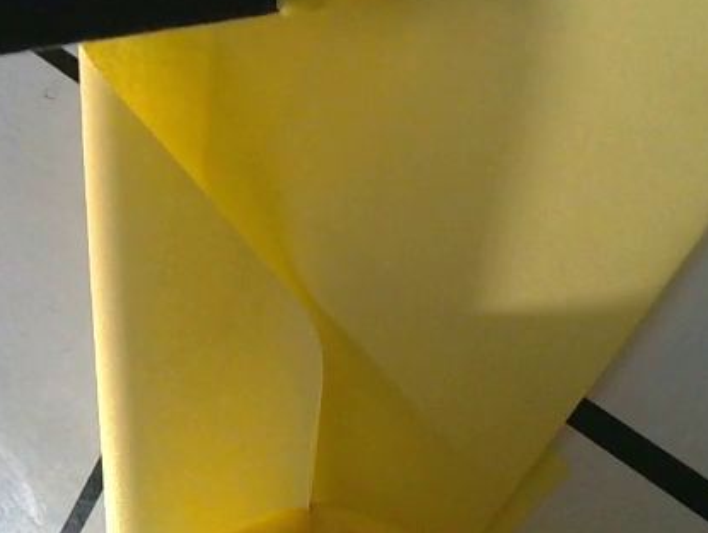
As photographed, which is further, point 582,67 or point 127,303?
point 127,303

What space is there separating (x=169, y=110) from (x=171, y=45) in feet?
0.037

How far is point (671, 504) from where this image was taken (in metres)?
0.081

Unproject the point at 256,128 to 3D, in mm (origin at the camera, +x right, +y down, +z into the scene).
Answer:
(-15, -22, 106)

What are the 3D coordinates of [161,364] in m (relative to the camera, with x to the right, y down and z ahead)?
(-0.032, 0.016, 0.108)

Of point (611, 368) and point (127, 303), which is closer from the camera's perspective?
point (611, 368)

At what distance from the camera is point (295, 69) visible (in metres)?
0.104

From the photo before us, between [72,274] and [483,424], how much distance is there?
8.0 centimetres

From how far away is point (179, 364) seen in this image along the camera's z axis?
0.352ft

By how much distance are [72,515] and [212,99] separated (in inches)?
3.15

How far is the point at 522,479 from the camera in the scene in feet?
0.287

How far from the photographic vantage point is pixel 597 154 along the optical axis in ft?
0.283

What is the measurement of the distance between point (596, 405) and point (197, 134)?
0.236ft

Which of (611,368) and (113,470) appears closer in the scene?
(611,368)

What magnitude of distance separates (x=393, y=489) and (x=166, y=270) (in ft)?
0.163

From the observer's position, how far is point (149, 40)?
11.4 centimetres

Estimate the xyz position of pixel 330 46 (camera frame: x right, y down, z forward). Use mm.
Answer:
(-4, -33, 102)

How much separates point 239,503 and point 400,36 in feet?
0.243

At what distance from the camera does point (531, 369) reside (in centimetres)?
8.8

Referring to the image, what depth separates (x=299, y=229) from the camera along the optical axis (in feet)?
0.335

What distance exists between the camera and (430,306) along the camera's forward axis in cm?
9.4
